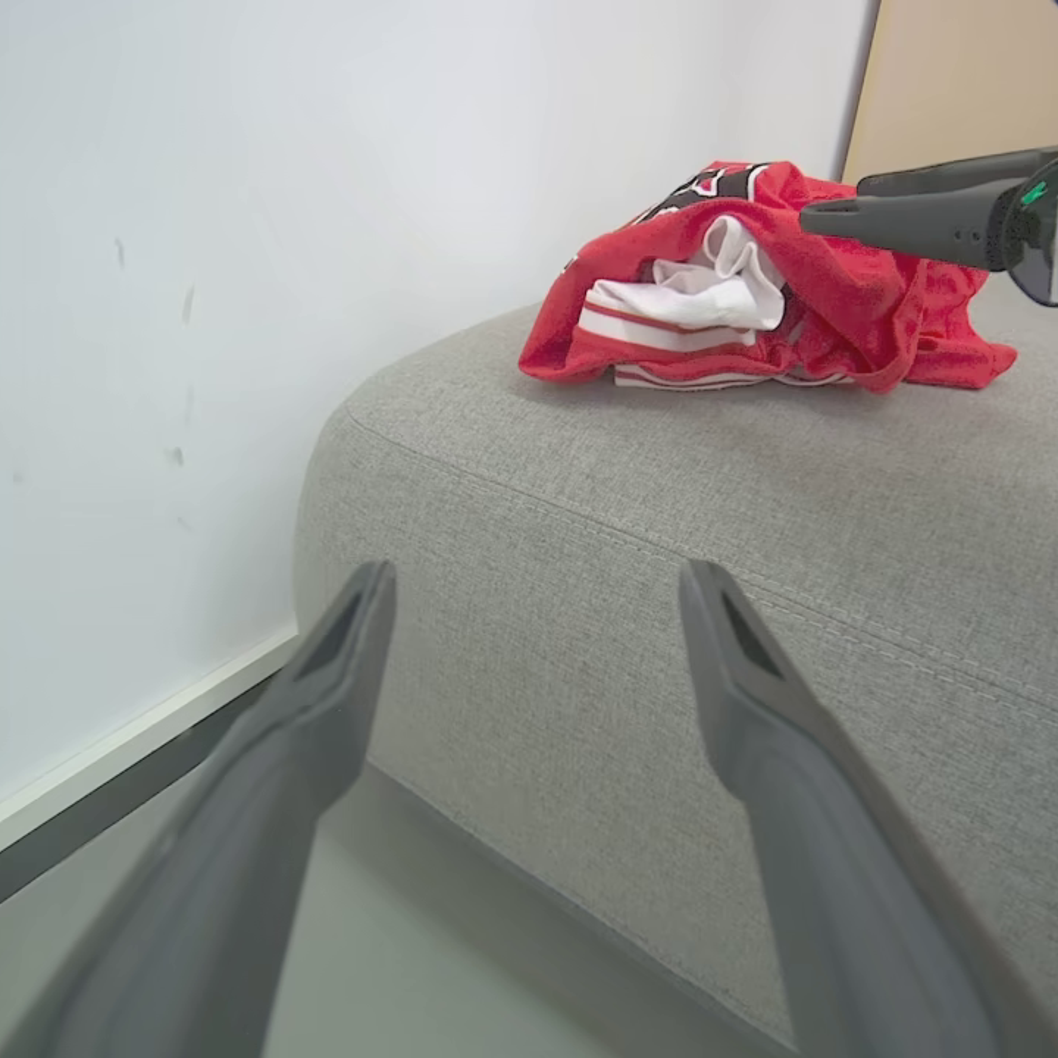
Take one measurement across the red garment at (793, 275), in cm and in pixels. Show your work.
Real size ≈ 20.9 cm
Edges: (566, 268), (981, 281)
Size in pixels = √((981 − 566)² + (281 − 268)²) = 415 px
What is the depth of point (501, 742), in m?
0.35
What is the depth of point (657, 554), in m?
0.29
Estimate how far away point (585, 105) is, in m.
0.66
